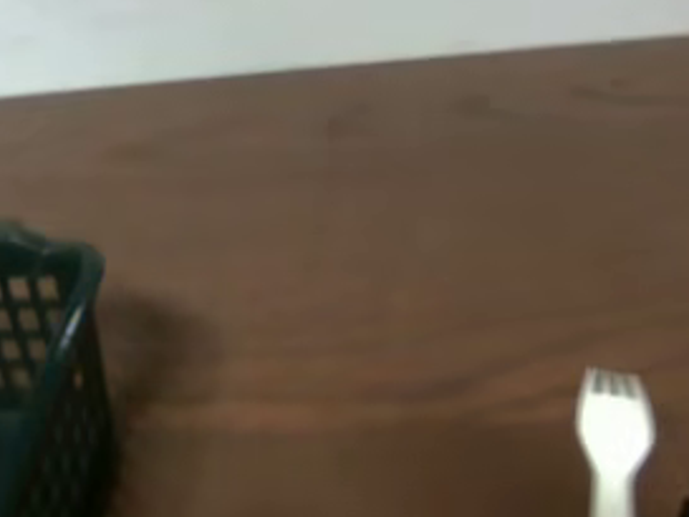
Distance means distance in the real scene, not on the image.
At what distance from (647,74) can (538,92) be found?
0.250 ft

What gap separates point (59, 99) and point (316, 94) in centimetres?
20.0

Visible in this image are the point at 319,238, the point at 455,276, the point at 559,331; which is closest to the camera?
the point at 559,331

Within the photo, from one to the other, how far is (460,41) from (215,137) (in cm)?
20.0

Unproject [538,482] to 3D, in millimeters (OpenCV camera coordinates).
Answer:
(73, 85, 317)

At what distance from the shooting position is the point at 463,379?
1.185 ft

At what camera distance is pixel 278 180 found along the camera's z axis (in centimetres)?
50.0

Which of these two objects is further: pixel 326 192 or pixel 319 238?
pixel 326 192

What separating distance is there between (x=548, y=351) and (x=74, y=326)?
204mm

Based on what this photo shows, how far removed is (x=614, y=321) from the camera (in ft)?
1.26

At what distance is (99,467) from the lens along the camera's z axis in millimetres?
330

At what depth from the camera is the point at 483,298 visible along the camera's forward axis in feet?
1.32

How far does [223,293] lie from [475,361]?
5.20 inches

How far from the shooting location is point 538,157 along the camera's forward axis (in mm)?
499

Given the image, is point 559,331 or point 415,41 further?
point 415,41

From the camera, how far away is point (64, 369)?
0.29 m

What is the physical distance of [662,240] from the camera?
1.403 feet

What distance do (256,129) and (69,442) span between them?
29.9 cm

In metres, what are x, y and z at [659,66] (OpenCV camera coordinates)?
(0.216, -0.133, 0.580)

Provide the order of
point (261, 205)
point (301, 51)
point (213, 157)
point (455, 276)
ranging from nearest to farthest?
point (455, 276) → point (261, 205) → point (213, 157) → point (301, 51)

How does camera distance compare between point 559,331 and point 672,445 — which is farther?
point 559,331

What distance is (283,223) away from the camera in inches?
18.22

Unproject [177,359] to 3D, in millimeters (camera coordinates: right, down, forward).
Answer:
(-79, 47, 382)
